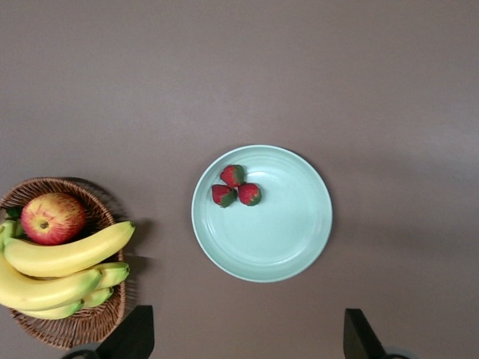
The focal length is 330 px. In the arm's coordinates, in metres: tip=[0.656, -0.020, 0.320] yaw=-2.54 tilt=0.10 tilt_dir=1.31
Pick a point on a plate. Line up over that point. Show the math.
Plate: at (265, 242)
Where the gripper would land: (279, 213)
Gap right in the image: about -0.022 m
Gap up in the image: about -0.044 m
Image right, in the arm's axes = (cos(yaw), sin(yaw)) = (cos(-2.54), sin(-2.54)) = (-0.824, -0.566)
Image up, in the arm's axes = (-sin(yaw), cos(yaw)) = (0.566, -0.824)
Move = gap right * image right + gap up * image up = -0.022 * (-0.824, -0.566) + (-0.044) * (0.566, -0.824) = (-0.007, 0.049) m
Target = tip + move = (0.656, -0.020) + (-0.007, 0.049) = (0.649, 0.029) m
Distance to move = sqrt((-0.007)^2 + 0.049^2) = 0.049 m
Lined up before moving (within 0.02 m)? 0.049 >= 0.02, so no
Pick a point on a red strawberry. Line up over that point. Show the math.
Red strawberry: at (232, 175)
Where the gripper would land: (279, 213)
Gap right in the image: about -0.062 m
Gap up in the image: about 0.058 m
Image right, in the arm's axes = (cos(yaw), sin(yaw)) = (cos(-2.54), sin(-2.54)) = (-0.824, -0.566)
Image up, in the arm's axes = (-sin(yaw), cos(yaw)) = (0.566, -0.824)
Move = gap right * image right + gap up * image up = -0.062 * (-0.824, -0.566) + 0.058 * (0.566, -0.824) = (0.084, -0.013) m
Target = tip + move = (0.656, -0.020) + (0.084, -0.013) = (0.740, -0.033) m
Distance to move = sqrt(0.084^2 + (-0.013)^2) = 0.085 m
Lined up before moving (within 0.02 m)? 0.085 >= 0.02, so no
